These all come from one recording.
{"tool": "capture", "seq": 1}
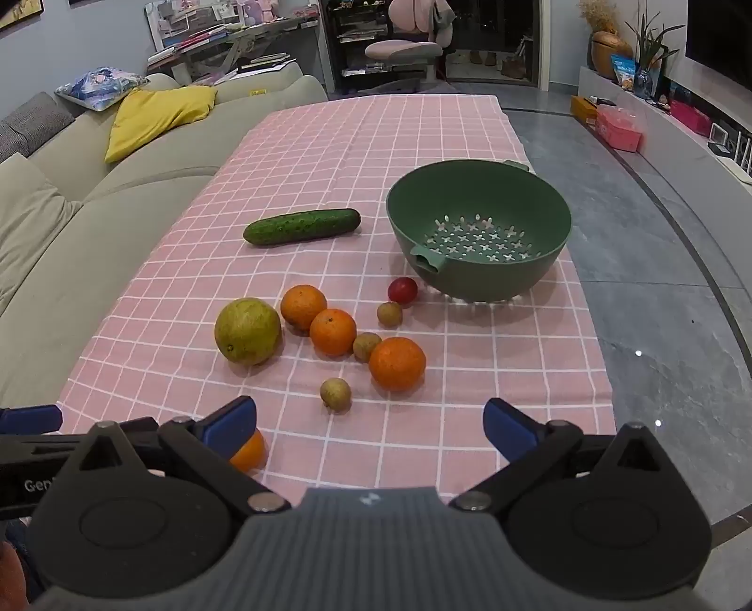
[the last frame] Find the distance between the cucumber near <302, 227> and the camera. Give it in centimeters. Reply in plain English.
The camera sees the cucumber near <302, 227> at a depth of 43.5 centimeters.
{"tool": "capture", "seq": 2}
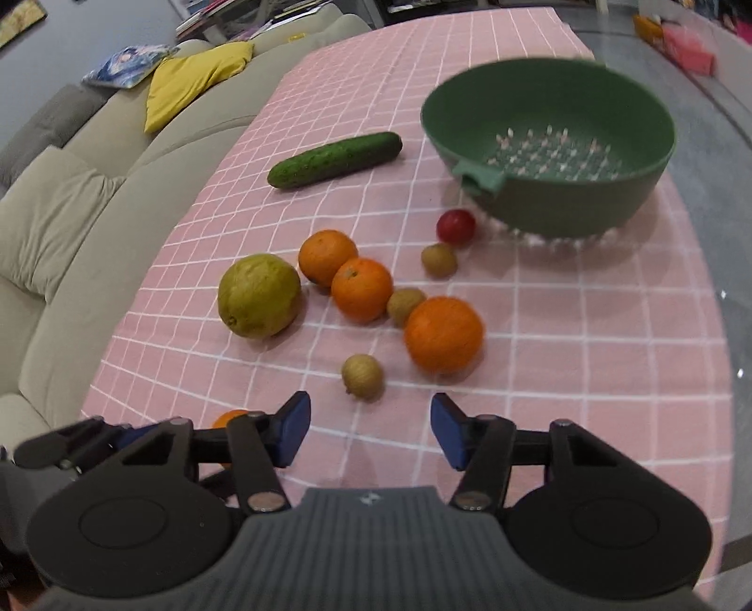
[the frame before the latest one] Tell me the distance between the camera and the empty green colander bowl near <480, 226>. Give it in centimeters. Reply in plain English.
Relative to the camera, the empty green colander bowl near <480, 226> sits at a depth of 43.2 centimeters.
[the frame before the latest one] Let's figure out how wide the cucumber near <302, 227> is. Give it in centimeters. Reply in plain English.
Edge to edge, the cucumber near <302, 227> spans 3.9 centimeters.
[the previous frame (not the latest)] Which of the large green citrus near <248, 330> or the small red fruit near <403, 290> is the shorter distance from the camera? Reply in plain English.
Comparing the large green citrus near <248, 330> and the small red fruit near <403, 290>, the smaller distance from the camera belongs to the large green citrus.
